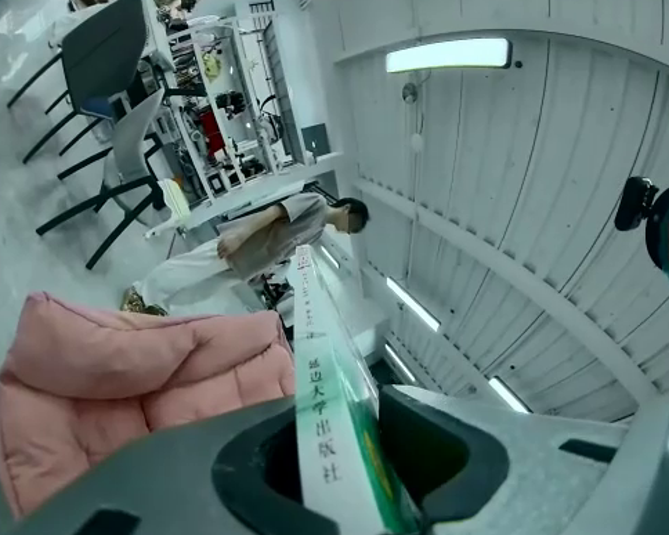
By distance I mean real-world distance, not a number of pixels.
Q: distance pixel (x=495, y=169) and pixel (x=371, y=246)
A: 2.95 metres.
Q: distance pixel (x=248, y=206) and pixel (x=456, y=293)
A: 4.27 metres.
Q: distance pixel (x=317, y=151) and pixel (x=413, y=380)
A: 5.13 metres.
